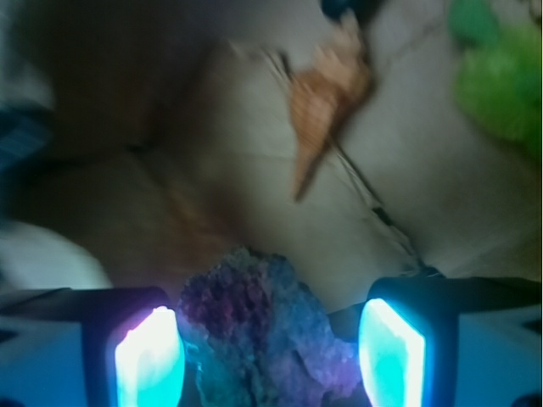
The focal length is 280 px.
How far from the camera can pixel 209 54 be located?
14.1 cm

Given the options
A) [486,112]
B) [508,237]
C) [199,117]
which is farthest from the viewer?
[199,117]

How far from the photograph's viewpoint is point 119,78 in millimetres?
131

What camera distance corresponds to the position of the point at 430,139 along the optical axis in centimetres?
11.9

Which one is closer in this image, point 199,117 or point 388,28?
point 388,28

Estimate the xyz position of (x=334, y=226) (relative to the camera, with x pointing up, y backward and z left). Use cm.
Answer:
(-1.0, -14.7, -4.0)

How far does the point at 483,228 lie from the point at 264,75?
12.4cm

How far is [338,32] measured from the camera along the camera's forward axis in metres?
0.103

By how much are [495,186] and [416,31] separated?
7.3 cm

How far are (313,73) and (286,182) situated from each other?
5.8 cm

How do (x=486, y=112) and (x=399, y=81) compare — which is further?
(x=399, y=81)

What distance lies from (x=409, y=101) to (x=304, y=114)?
47mm

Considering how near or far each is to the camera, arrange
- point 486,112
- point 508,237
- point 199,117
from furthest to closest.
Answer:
point 199,117
point 508,237
point 486,112

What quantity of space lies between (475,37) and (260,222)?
125 millimetres

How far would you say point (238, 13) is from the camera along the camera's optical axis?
12.8 cm

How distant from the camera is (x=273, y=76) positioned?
0.438 ft

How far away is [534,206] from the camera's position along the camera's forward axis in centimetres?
10.8

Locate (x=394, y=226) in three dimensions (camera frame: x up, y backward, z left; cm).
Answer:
(-0.9, -13.6, -6.7)

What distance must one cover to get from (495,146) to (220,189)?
136mm

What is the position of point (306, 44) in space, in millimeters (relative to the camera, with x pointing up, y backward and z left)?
(73, -123, -22)

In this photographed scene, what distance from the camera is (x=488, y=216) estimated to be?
11.8 cm

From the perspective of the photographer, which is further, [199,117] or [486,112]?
[199,117]

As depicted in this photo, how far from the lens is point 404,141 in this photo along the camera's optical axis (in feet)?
0.403
